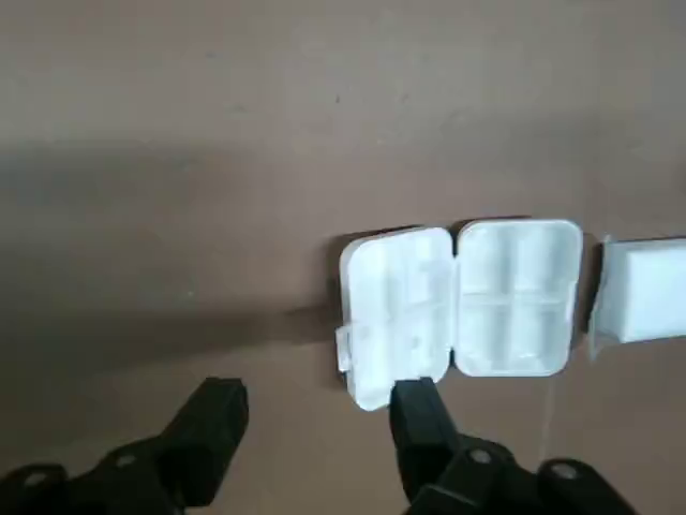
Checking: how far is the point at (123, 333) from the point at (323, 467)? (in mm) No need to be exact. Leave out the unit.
168
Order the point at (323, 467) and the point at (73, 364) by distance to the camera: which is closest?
point at (73, 364)
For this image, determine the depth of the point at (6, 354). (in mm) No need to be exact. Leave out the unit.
232
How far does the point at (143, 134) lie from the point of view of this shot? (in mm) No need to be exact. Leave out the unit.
216
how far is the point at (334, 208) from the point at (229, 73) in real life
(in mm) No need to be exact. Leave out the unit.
92
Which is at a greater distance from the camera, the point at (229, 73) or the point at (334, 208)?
point at (334, 208)
